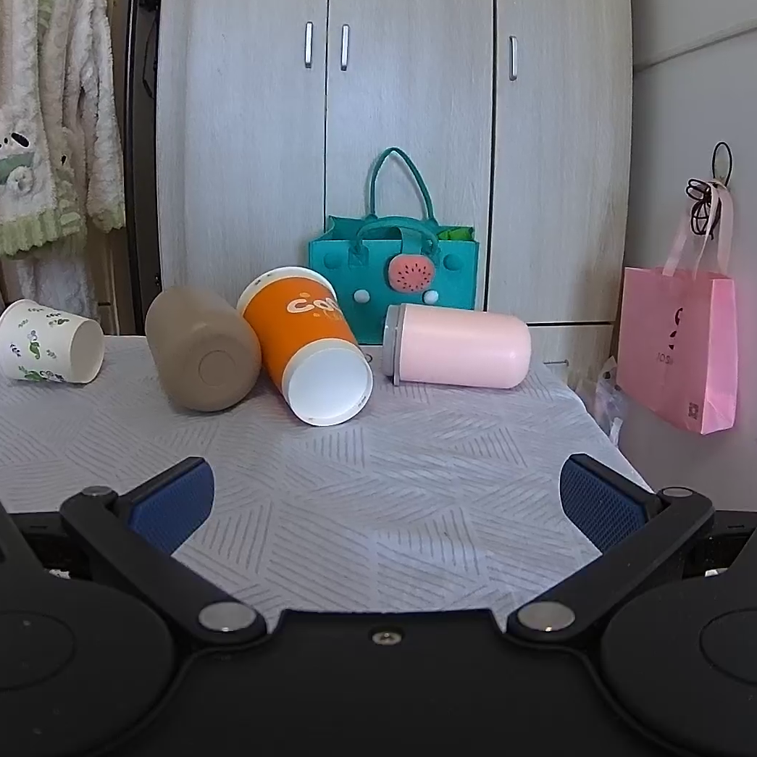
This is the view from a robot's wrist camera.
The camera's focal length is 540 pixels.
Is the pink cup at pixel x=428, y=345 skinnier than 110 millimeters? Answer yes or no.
Yes
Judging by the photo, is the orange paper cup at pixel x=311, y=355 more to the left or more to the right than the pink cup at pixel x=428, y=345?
left
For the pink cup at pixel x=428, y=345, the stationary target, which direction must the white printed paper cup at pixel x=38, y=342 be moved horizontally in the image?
right
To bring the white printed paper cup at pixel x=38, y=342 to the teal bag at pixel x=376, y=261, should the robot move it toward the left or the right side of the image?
right
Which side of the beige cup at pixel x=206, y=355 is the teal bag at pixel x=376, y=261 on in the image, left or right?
right
